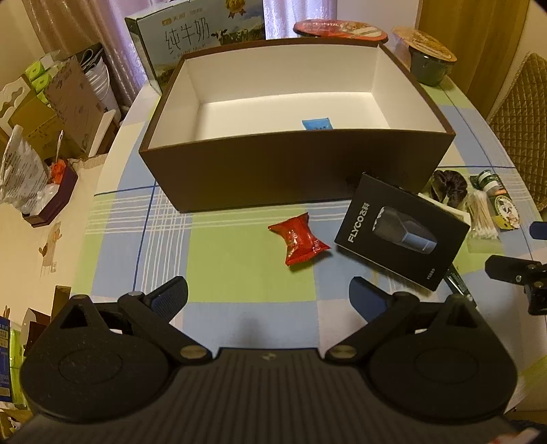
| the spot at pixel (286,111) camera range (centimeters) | 42 |
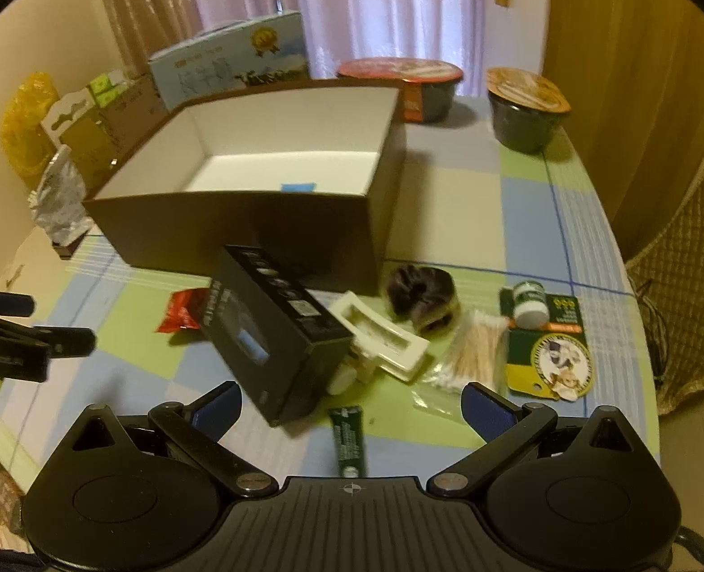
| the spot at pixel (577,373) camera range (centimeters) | 23 |
